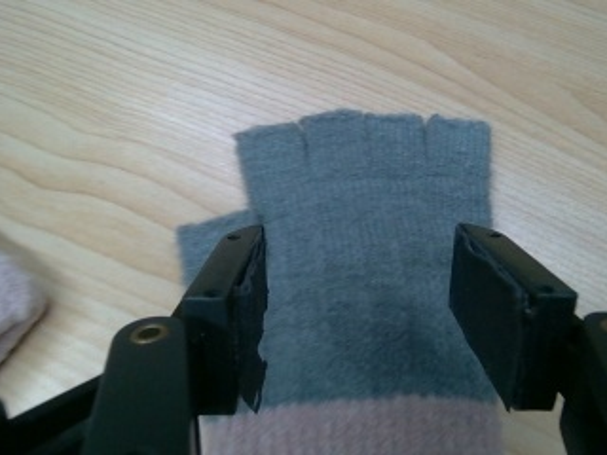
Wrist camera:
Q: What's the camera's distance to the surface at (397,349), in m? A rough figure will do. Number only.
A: 0.12
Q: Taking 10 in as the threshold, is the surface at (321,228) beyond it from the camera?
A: No.
